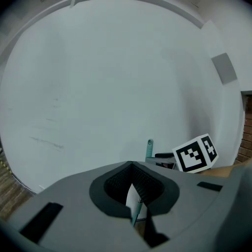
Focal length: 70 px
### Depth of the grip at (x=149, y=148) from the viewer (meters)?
about 0.297 m

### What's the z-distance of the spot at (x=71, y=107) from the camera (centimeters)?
about 25.3 cm

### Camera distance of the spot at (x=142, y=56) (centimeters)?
about 23.4 cm

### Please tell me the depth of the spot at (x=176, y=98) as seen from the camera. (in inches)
about 10.6 in

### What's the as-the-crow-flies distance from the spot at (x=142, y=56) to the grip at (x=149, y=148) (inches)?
about 15.1 in

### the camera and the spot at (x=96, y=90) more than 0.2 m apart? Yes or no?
yes

